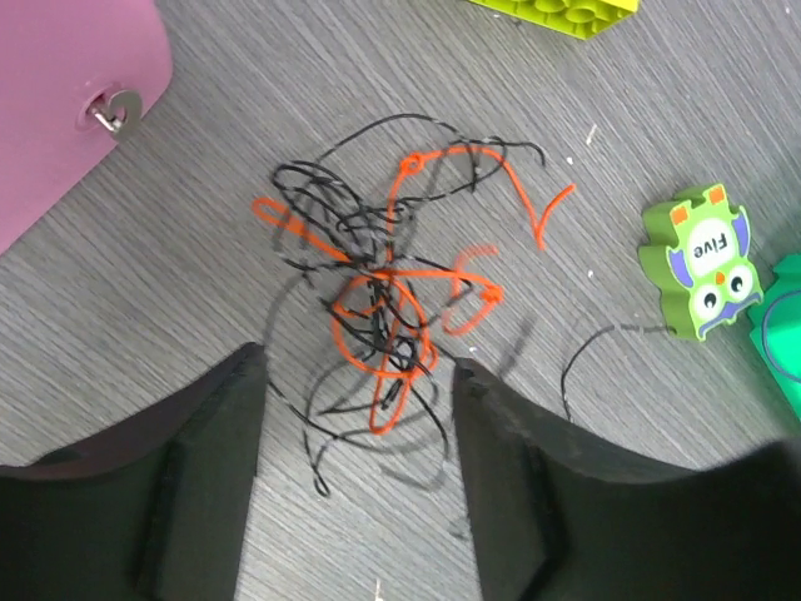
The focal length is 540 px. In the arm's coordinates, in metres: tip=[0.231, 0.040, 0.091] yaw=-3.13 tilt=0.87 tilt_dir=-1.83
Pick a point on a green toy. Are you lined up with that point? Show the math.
Green toy: at (695, 262)
Spot straight below the gripper: (301, 337)
Error right in the picture ≈ 0.189 m
Error up in the picture ≈ 0.034 m
Picture right, in the arm's axes = (cos(yaw), sin(yaw)) = (cos(-3.13), sin(-3.13)) = (-1.000, -0.012)
Picture up, in the arm's axes = (-sin(yaw), cos(yaw)) = (0.012, -1.000)
Move = error right × picture right + error up × picture up = 0.189 × (-1.000, -0.012) + 0.034 × (0.012, -1.000) = (-0.189, -0.036) m
Target = tip + move = (0.231, 0.040) + (-0.189, -0.036) = (0.042, 0.004) m
Length of the move = √((-0.189)² + (-0.036)²) = 0.192 m
Lined up (within 0.02 m)? 0.192 ≥ 0.02, so no
